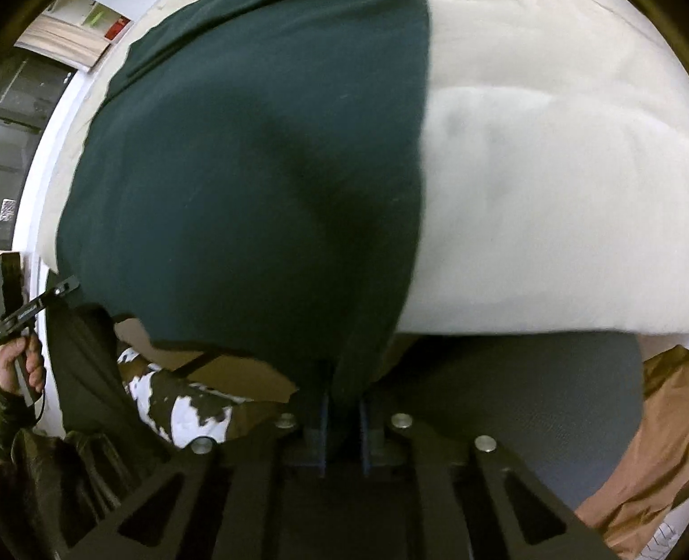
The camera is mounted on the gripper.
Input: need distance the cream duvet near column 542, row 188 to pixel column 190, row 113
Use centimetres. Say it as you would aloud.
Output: Sixteen centimetres
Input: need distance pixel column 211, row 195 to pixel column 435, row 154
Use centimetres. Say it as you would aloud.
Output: Nine centimetres
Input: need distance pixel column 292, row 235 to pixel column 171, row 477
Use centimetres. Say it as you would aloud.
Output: Nine centimetres
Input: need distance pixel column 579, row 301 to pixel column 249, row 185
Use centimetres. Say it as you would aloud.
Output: Thirteen centimetres
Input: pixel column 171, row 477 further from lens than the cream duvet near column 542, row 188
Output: No
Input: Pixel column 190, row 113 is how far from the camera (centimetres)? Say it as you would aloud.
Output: Ten centimetres
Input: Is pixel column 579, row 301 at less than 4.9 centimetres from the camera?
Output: No
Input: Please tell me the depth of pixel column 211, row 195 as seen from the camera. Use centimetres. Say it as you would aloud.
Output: Eleven centimetres
